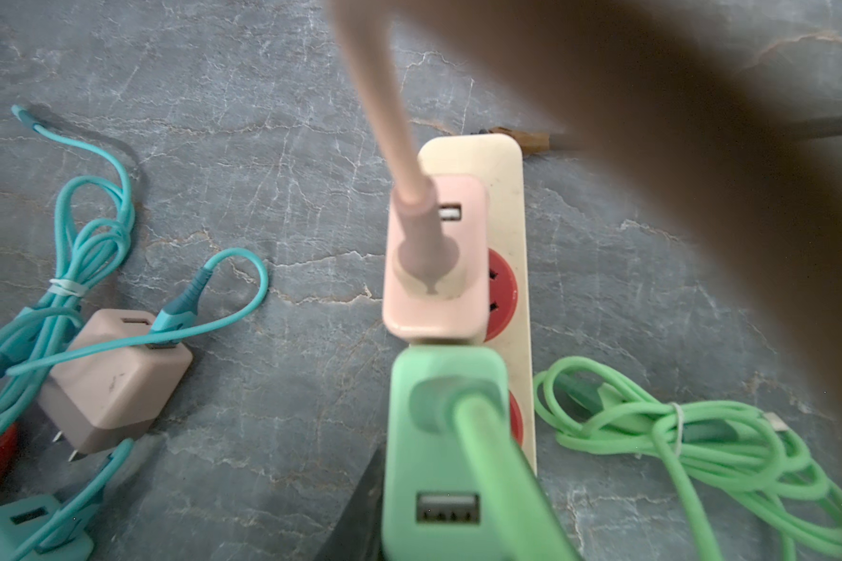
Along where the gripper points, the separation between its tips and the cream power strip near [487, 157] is 76mm.
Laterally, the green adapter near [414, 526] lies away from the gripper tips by 7mm left.
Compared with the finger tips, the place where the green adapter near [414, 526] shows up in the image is lower.
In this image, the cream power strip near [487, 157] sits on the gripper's right.
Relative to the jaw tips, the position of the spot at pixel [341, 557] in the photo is lower.
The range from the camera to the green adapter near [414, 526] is 63mm.
